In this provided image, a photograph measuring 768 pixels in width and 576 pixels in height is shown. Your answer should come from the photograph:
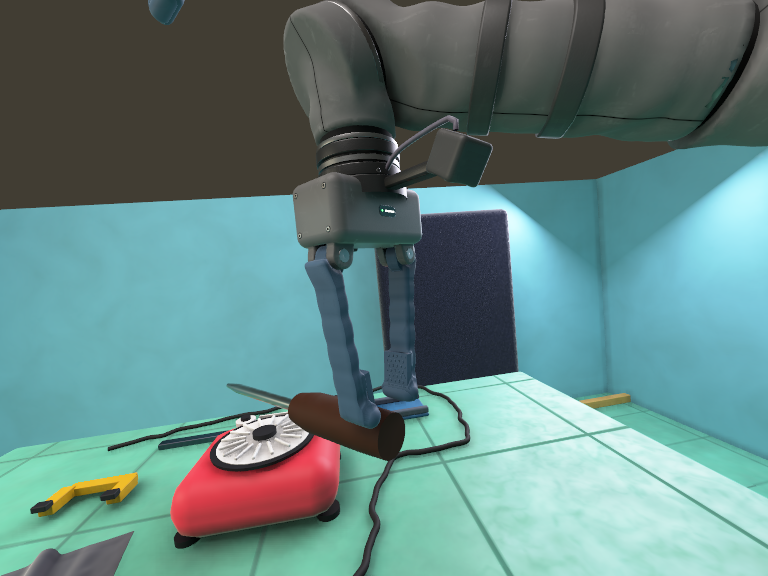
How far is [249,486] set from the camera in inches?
17.38

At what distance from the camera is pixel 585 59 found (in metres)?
0.171

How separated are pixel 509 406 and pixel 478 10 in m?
0.783

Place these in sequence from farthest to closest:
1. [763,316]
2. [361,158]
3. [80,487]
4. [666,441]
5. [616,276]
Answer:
[616,276] → [666,441] → [763,316] → [80,487] → [361,158]

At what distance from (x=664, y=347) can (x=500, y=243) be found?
1252 millimetres

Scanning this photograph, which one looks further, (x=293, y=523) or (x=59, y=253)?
(x=59, y=253)

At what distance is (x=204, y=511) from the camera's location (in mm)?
427

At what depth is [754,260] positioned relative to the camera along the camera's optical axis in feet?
5.160

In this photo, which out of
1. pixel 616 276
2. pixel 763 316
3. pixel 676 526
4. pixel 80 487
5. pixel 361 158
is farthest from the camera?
pixel 616 276

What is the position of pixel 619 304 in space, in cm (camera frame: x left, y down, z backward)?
(-176.5, 12.4, -234.8)

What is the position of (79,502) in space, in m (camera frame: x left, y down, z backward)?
(0.540, 0.380, -0.555)

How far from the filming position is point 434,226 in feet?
6.831

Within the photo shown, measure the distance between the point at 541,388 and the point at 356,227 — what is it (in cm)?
85.3

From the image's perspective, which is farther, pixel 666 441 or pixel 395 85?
pixel 666 441

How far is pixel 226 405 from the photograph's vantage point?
2.070 metres

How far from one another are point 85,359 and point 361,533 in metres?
2.347

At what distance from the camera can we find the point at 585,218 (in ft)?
7.995

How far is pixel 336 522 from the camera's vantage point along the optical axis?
0.457 meters

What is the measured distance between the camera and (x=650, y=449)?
557 mm

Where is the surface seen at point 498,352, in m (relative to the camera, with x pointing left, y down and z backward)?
(-0.801, 0.451, -2.190)

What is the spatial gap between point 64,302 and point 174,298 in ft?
2.004

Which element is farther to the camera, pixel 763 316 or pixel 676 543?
pixel 763 316

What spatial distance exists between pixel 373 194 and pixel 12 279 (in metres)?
2.733
